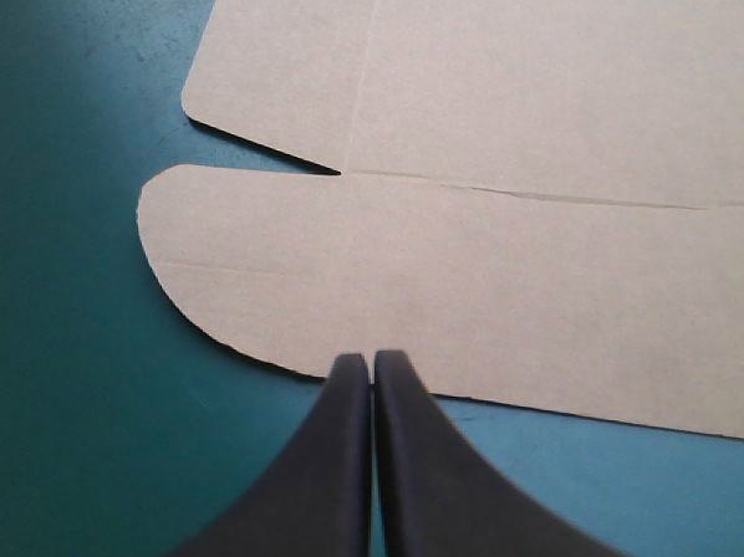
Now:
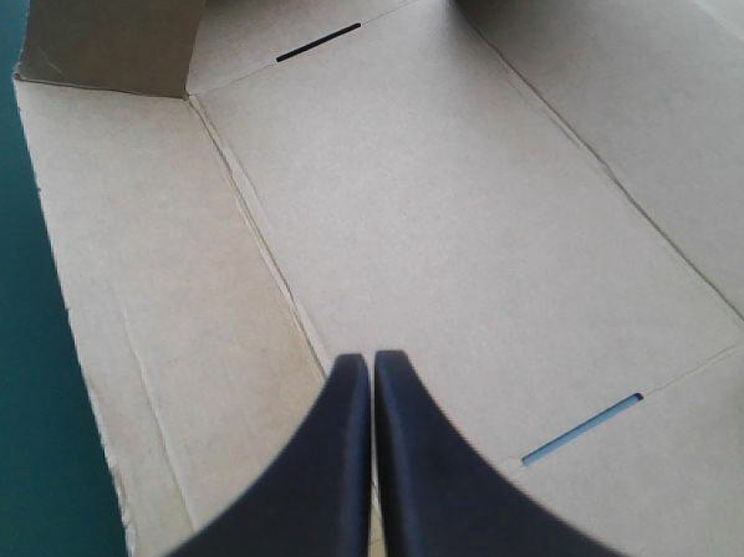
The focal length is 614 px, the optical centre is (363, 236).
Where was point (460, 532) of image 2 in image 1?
on the gripper
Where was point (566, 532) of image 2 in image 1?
on the gripper
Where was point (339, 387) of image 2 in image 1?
on the gripper
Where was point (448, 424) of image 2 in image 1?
on the gripper
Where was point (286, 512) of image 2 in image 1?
on the gripper
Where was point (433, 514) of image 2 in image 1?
on the gripper
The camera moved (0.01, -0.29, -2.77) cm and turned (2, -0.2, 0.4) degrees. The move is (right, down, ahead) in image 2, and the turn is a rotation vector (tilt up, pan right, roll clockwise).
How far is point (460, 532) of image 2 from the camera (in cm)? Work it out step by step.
Match in image 1: it moves with the camera, so can't triangulate
Estimated depth: about 6.2 cm
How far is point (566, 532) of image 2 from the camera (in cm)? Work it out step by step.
Match in image 1: it moves with the camera, so can't triangulate
Estimated depth: about 6.2 cm
